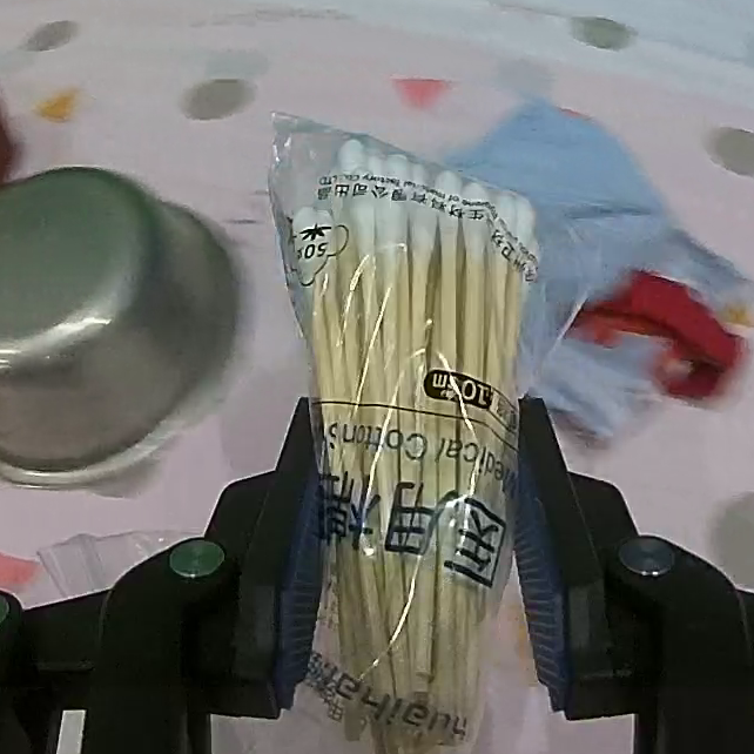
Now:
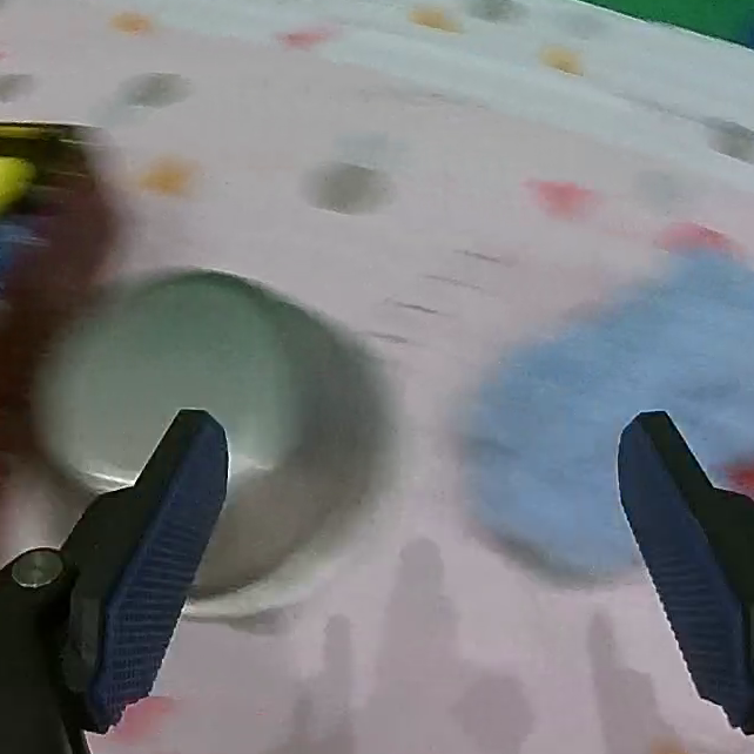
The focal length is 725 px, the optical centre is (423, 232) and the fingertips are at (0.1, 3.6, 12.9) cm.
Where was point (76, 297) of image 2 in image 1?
out of view
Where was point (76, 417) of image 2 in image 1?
out of view
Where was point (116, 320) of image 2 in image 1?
[3, 224]
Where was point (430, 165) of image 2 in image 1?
[298, 73]
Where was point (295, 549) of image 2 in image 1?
[155, 417]
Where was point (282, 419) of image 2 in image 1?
[143, 302]
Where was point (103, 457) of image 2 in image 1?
out of view
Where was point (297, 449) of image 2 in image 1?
[157, 326]
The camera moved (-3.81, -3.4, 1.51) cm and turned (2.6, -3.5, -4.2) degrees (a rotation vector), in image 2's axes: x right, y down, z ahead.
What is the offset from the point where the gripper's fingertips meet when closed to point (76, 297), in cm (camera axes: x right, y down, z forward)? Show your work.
In image 1: out of view, so can't triangulate
Depth ≈ 26.1 cm
Right of the camera ≈ -13.6 cm
Down from the camera ≈ 2.6 cm
Offset = (right, down, depth) − fingertips = (-13.6, 2.6, 26.1) − (0.1, 3.6, 12.9) = (-13.7, -1.0, 13.2) cm
Would closing now pinch that exact spot? no
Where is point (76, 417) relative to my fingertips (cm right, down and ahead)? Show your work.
In image 1: out of view, so can't triangulate
Depth ≈ 19.4 cm
Right of the camera ≈ -10.4 cm
Down from the camera ≈ 5.5 cm
Offset = (right, down, depth) − fingertips = (-10.4, 5.5, 19.4) − (0.1, 3.6, 12.9) = (-10.5, 1.9, 6.5) cm
Would closing now pinch that exact spot? no
